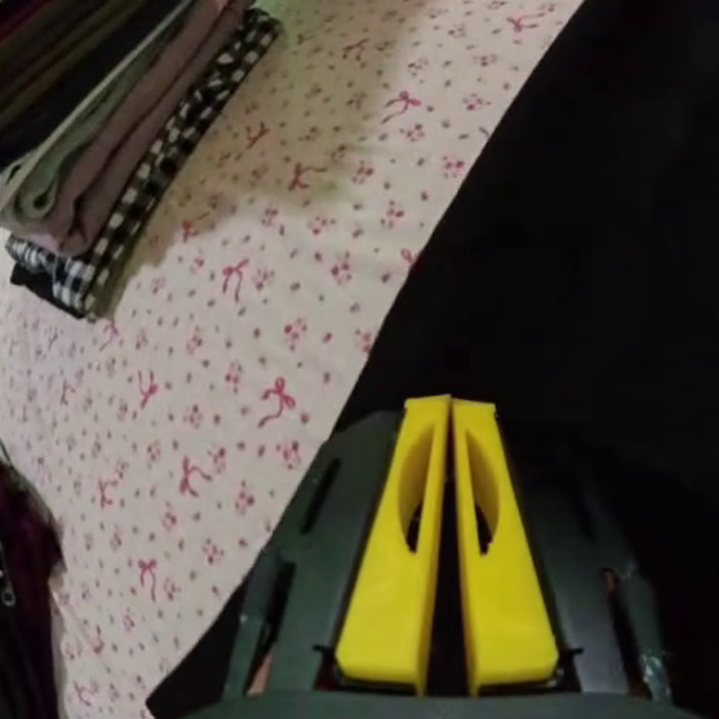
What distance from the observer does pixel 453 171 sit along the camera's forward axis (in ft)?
0.907

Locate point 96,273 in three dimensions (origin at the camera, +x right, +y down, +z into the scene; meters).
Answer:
(-0.260, -0.088, 0.391)

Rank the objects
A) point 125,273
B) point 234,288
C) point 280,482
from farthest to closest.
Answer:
point 125,273, point 234,288, point 280,482

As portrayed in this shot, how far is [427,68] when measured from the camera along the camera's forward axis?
1.038ft

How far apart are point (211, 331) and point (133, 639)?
0.273 meters

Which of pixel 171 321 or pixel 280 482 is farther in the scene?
pixel 171 321

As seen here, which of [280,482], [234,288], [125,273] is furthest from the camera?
[125,273]

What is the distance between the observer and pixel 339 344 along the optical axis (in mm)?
279

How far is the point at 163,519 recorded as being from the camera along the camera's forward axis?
1.031 feet

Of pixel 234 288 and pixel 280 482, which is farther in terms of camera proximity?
pixel 234 288

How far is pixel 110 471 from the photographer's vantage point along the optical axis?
1.176 ft

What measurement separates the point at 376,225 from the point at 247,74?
300mm

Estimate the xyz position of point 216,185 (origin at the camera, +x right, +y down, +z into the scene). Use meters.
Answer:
(-0.137, -0.161, 0.386)

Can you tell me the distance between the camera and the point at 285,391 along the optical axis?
0.288m

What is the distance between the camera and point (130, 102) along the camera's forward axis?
0.359 m

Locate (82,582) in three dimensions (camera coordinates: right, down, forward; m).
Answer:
(-0.286, 0.205, 0.353)

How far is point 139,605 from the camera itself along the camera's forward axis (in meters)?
0.311

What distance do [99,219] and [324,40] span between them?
0.280m

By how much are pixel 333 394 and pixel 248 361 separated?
0.251 feet

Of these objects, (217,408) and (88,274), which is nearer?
(217,408)

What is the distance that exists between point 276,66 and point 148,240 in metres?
0.220

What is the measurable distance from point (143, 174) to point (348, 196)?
0.784 ft

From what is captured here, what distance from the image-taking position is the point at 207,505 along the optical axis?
11.68 inches
